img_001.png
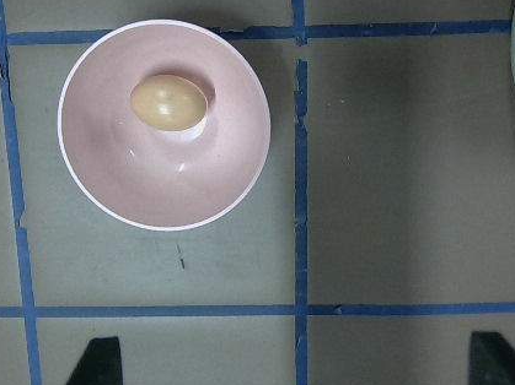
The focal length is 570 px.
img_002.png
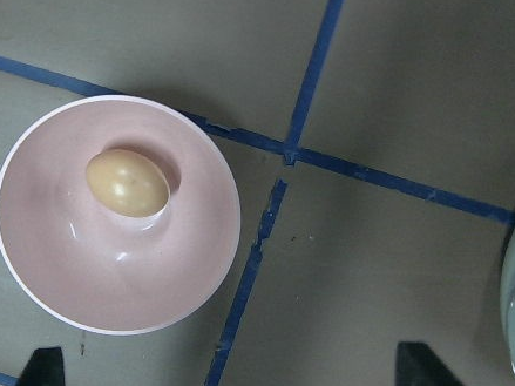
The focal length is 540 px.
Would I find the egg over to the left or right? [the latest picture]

left

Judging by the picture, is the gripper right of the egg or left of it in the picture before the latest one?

right

